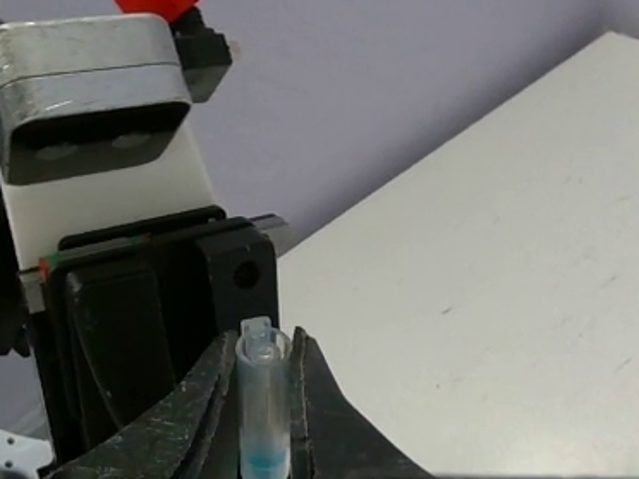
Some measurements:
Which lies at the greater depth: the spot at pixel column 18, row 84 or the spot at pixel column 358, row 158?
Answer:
spot at pixel column 358, row 158
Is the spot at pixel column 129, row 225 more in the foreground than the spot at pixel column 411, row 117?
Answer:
Yes.
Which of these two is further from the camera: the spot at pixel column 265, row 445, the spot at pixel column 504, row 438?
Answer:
spot at pixel column 504, row 438
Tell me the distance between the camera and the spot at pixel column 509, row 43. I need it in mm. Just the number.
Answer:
835
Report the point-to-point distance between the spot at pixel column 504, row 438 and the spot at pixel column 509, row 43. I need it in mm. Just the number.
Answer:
503
